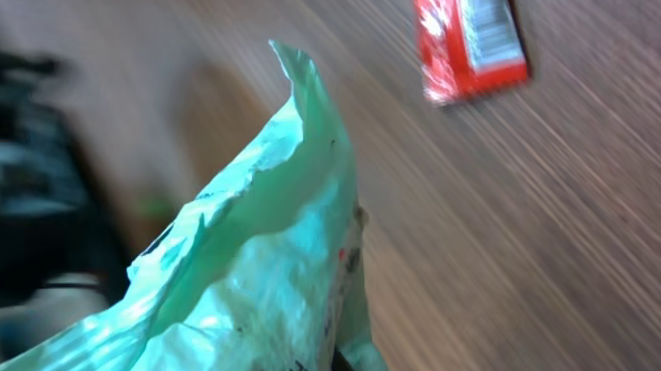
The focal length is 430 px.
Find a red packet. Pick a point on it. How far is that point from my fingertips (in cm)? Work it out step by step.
Where the fingertips would meet: pixel (270, 364), depth ≈ 9.5 cm
Red packet: pixel (468, 39), depth ≈ 14.6 cm
Forward = object depth - fingertip depth = 14.6 - 9.5 = 5.1 cm
Right of the fingertips ≈ 6.8 cm
Down from the fingertips ≈ -9.4 cm
Distance = √(forward² + right² + down²) = √(5.1² + 6.8² + (-9.4)²) = 12.7 cm
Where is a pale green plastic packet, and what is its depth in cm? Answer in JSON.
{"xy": [195, 366], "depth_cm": 6.5}
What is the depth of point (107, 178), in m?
0.402
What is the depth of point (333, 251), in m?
0.083
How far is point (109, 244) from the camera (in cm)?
38.0
